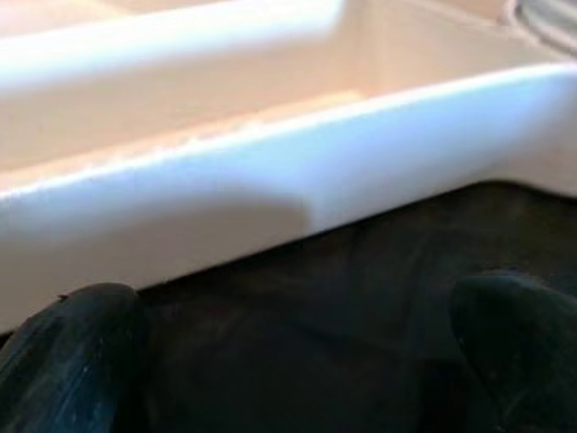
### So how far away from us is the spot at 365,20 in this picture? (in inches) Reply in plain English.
The spot at 365,20 lies at roughly 6.8 inches from the camera.

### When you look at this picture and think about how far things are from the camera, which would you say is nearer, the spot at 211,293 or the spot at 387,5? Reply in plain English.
Comparing the spot at 211,293 with the spot at 387,5, the nearer to the camera is the spot at 211,293.

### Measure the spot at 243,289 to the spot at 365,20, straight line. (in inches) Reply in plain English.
Measured in 3D, the distance from the spot at 243,289 to the spot at 365,20 is 4.0 inches.

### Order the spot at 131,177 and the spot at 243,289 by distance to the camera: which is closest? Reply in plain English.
Between the spot at 131,177 and the spot at 243,289, the one more in the foreground is the spot at 131,177.

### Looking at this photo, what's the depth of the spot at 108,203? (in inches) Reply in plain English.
From where the picture was taken, the spot at 108,203 is about 3.6 inches away.

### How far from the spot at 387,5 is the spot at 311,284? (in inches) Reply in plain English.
The vector from the spot at 311,284 to the spot at 387,5 has a length of 3.7 inches.

